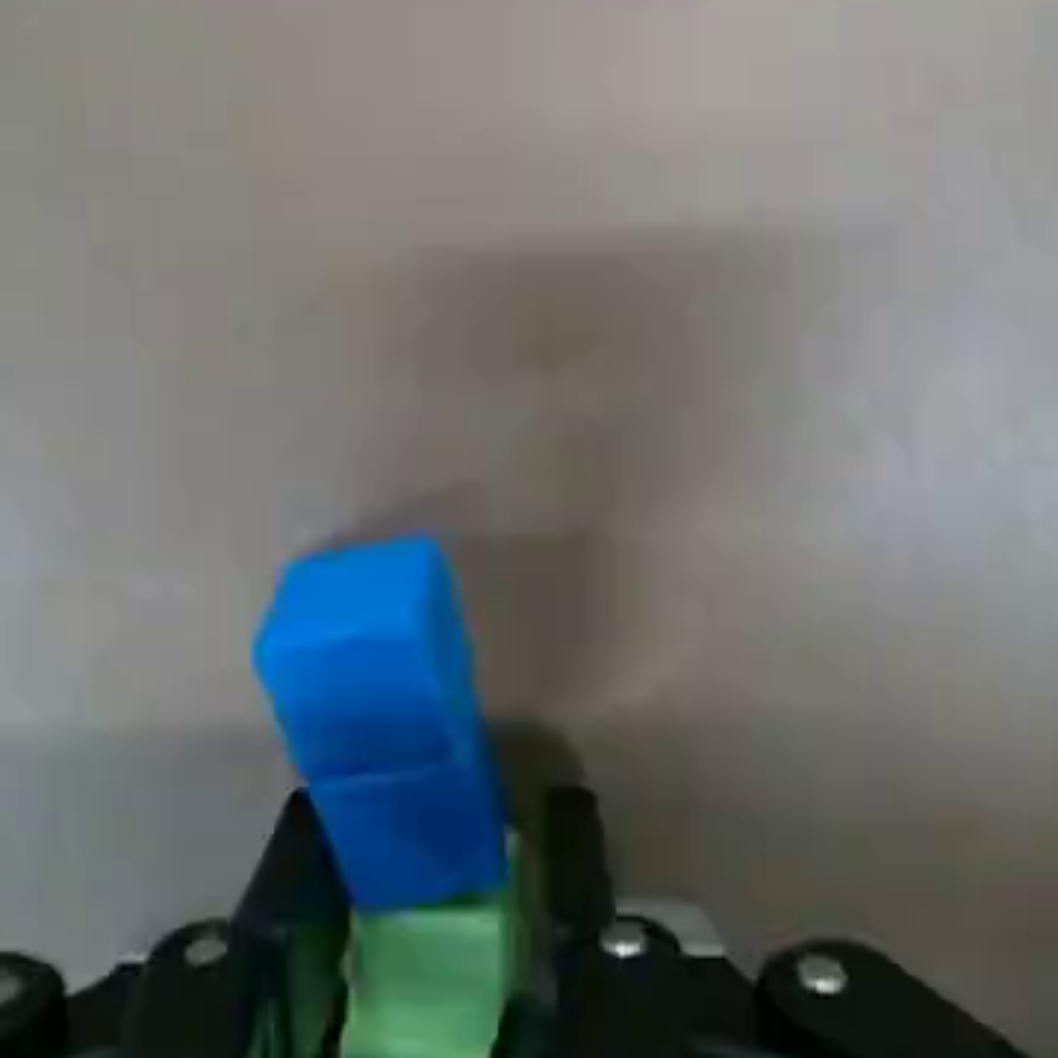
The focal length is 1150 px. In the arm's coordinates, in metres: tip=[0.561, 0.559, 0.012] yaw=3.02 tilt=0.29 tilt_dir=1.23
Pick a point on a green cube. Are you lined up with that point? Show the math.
Green cube: at (419, 994)
Going straight down, the gripper lands at: (451, 837)
Gap right in the picture ≈ 0.000 m
Gap up in the picture ≈ 0.005 m (measured parallel to the ground, though from here the point appears below the landing spot)
Picture right, in the arm's axes = (cos(yaw), sin(yaw)) = (cos(3.02), sin(3.02)) = (-0.993, 0.121)
Picture up, in the arm's axes = (-sin(yaw), cos(yaw)) = (-0.121, -0.993)
Move = gap right × picture right + gap up × picture up = 0.000 × (-0.993, 0.121) + 0.005 × (-0.121, -0.993) = (-0.001, -0.005) m
Goal = tip + move = (0.561, 0.559) + (-0.001, -0.005) = (0.560, 0.554) m
Distance to move = √((-0.001)² + (-0.005)²) = 0.005 m
Lined up (within 0.02 m)? 0.005 < 0.02, so yes
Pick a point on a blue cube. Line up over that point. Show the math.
Blue cube: at (378, 717)
Going straight down, the gripper lands at: (451, 837)
Gap right in the picture ≈ -0.004 m
Gap up in the picture ≈ 0.038 m
Picture right, in the arm's axes = (cos(yaw), sin(yaw)) = (cos(3.02), sin(3.02)) = (-0.993, 0.121)
Picture up, in the arm's axes = (-sin(yaw), cos(yaw)) = (-0.121, -0.993)
Move = gap right × picture right + gap up × picture up = -0.004 × (-0.993, 0.121) + 0.038 × (-0.121, -0.993) = (-0.001, -0.038) m
Goal = tip + move = (0.561, 0.559) + (-0.001, -0.038) = (0.560, 0.521) m
Distance to move = √((-0.001)² + (-0.038)²) = 0.038 m
Lined up already (within 0.02 m)? 0.038 ≥ 0.02, so no
